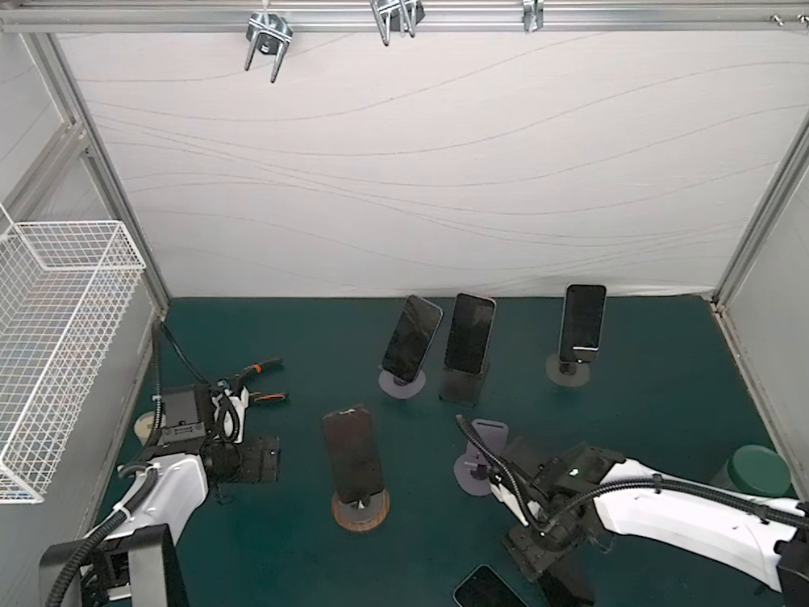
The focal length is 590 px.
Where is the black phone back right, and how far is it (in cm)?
(581, 297), 103.4 cm
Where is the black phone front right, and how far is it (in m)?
(481, 592), 0.849 m
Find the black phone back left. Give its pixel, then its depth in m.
(418, 326), 1.011 m
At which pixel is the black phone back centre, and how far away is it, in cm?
(469, 339), 103.3 cm
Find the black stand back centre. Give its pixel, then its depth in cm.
(456, 386), 110.6 cm
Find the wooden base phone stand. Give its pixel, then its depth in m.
(366, 515), 0.930 m
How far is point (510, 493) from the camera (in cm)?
70.7
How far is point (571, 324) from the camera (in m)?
1.043
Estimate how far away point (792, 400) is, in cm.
111.9
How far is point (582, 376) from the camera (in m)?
1.123
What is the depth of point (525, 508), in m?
0.681
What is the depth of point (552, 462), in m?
0.699
